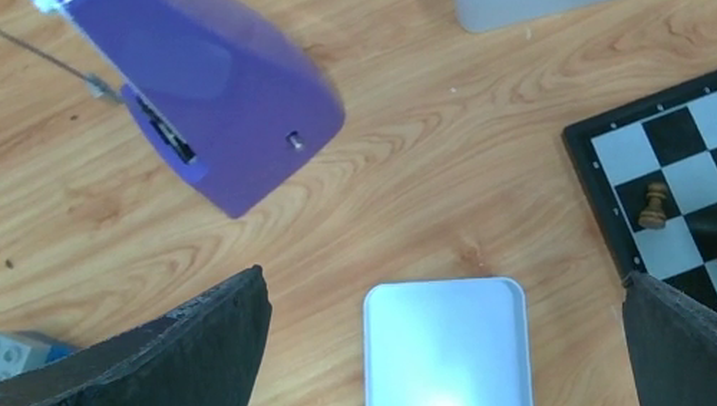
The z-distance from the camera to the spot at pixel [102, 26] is 26.8 centimeters.
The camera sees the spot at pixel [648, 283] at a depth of 12.7 centimeters.
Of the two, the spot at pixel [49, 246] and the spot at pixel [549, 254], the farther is the spot at pixel [49, 246].
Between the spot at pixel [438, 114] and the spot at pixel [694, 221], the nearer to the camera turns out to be the spot at pixel [694, 221].
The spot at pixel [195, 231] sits 43.8 centimeters from the camera.
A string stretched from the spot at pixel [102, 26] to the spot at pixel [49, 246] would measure 24.3 centimeters.
